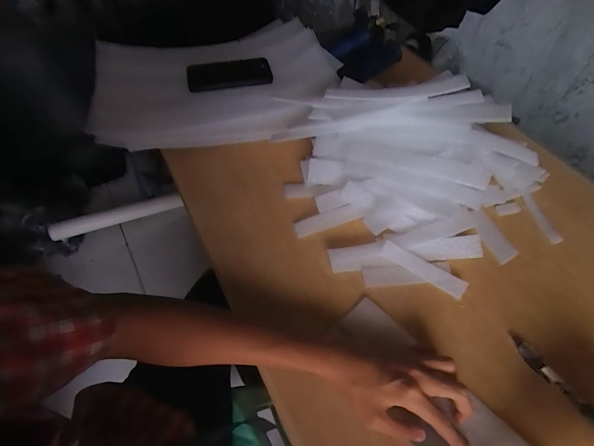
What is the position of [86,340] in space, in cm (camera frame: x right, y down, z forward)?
(-18.0, 10.0, 28.2)

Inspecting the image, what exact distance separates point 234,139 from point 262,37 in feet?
0.92

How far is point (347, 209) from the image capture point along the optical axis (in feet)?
1.56

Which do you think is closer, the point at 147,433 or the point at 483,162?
the point at 147,433

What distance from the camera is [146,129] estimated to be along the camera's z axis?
0.53 m

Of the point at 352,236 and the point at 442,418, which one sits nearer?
the point at 442,418

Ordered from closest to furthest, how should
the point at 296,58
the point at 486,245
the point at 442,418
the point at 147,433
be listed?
the point at 442,418 < the point at 147,433 < the point at 486,245 < the point at 296,58

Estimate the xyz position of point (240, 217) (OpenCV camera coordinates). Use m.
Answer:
(-0.087, -0.009, 0.502)

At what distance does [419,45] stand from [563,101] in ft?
1.98

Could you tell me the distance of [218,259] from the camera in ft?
1.54

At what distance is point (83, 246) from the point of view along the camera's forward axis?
129.9 cm

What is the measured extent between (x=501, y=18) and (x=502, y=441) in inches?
48.75

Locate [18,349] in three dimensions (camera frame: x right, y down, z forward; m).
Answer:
(-0.199, 0.090, 0.238)

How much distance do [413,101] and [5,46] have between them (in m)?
1.16

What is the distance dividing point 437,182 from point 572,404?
0.28 m

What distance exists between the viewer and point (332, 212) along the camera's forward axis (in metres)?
0.48

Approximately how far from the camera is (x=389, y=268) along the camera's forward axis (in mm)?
437

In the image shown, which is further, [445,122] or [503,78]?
[503,78]

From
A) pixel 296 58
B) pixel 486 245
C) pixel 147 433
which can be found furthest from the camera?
pixel 296 58

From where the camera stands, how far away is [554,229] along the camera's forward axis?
1.539ft

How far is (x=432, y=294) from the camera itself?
42.3 centimetres

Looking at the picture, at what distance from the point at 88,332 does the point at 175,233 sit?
1.17m

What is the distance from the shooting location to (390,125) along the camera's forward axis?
472 millimetres
